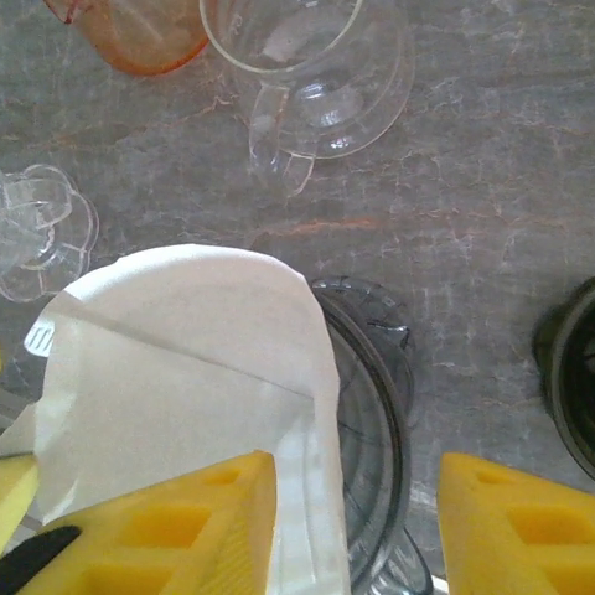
> A rope from the camera is just long enough to reach the filter @ x=177, y=384. Would it reach the orange cup @ x=127, y=30 too?
no
> In OpenGL-style texture coordinates with v = 0 at the bottom of the image, which has the greater v, the orange cup @ x=127, y=30 or the filter @ x=177, y=384?
the orange cup
> Raising the minimum range of a depth filter until one of the filter @ x=177, y=384 or the orange cup @ x=127, y=30 is dropped, which goes first?
the filter
> Drag the filter @ x=177, y=384 horizontally toward the nearest side edge of the frame. Which of its sides is at the front, left or right?
left
